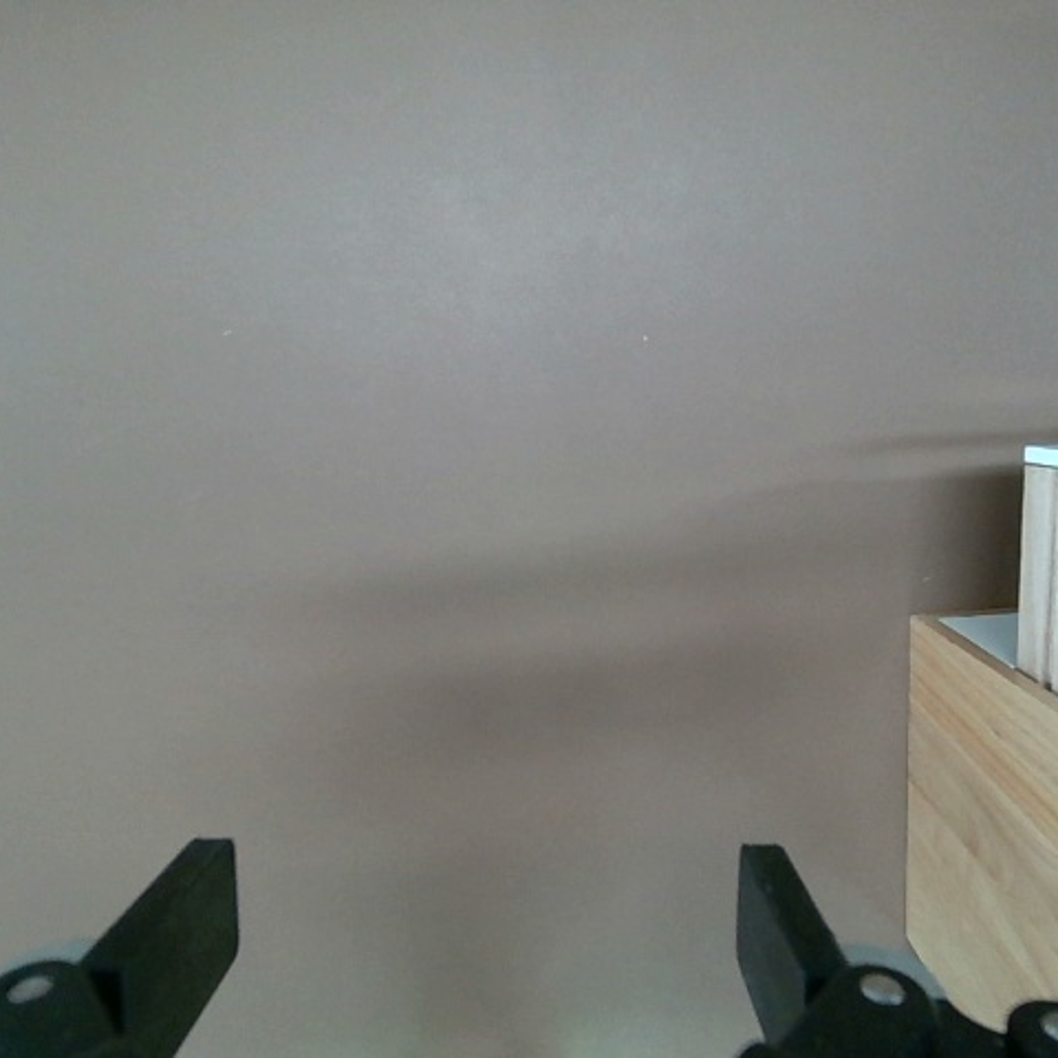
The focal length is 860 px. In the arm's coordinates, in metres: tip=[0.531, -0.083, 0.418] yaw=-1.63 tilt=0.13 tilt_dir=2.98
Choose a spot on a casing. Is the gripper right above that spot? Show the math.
Casing: pixel (1056, 838)
Going straight down, the gripper lands at: (538, 492)
Offset right in the image ≈ 0.265 m
Offset up in the image ≈ -0.153 m
Image right, in the arm's axes = (cos(yaw), sin(yaw)) = (cos(-1.63), sin(-1.63)) = (-0.059, -0.998)
Image up, in the arm's axes = (-sin(yaw), cos(yaw)) = (0.998, -0.059)
Move = offset right × image right + offset up × image up = 0.265 × (-0.059, -0.998) + (-0.153) × (0.998, -0.059) = (-0.168, -0.255) m
New position = tip + move = (0.531, -0.083) + (-0.168, -0.255) = (0.363, -0.338) m
Distance to move = √((-0.168)² + (-0.255)²) = 0.305 m
Lined up (within 0.02 m)? 0.305 ≥ 0.02, so no
